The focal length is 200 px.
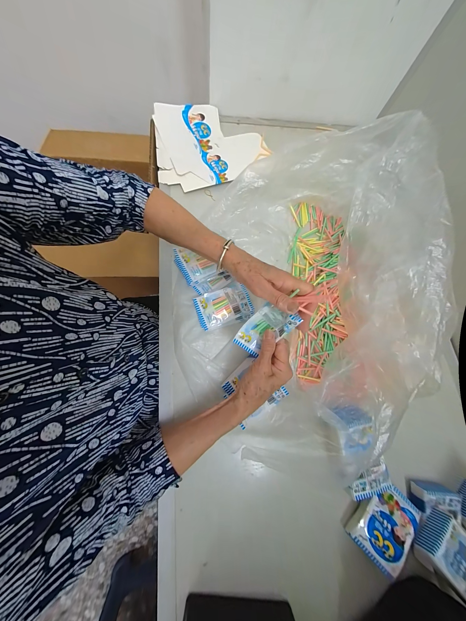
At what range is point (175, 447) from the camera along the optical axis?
10.88 inches

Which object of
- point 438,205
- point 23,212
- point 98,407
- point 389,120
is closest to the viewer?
point 23,212

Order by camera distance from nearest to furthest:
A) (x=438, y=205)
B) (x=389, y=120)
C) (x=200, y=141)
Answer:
(x=438, y=205) → (x=389, y=120) → (x=200, y=141)

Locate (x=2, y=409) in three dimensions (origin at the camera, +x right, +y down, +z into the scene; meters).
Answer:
(-0.170, 0.073, 0.148)

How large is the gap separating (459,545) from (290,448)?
0.284m

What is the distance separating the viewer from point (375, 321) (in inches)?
12.64

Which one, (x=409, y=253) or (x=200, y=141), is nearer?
(x=409, y=253)

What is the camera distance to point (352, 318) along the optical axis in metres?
0.344

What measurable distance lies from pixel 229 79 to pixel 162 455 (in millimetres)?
865

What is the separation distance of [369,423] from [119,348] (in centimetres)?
41.5

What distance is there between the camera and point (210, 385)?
0.364 meters

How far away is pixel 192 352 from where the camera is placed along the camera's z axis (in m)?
0.378

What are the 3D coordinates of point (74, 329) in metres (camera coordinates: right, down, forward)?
(-0.180, 0.022, 0.228)

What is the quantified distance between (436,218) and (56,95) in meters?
1.103

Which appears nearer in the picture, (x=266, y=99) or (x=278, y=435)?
(x=278, y=435)

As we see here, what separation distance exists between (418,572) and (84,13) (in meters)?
1.377

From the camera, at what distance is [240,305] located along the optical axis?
0.393 meters

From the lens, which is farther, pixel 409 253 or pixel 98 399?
pixel 409 253

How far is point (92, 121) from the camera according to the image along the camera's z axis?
71.6 centimetres

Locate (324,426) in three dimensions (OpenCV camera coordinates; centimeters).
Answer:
(14.8, 18.6, 32.1)

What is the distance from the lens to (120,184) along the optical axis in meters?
0.274

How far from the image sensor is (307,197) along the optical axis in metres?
0.480

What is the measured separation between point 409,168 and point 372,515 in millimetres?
537
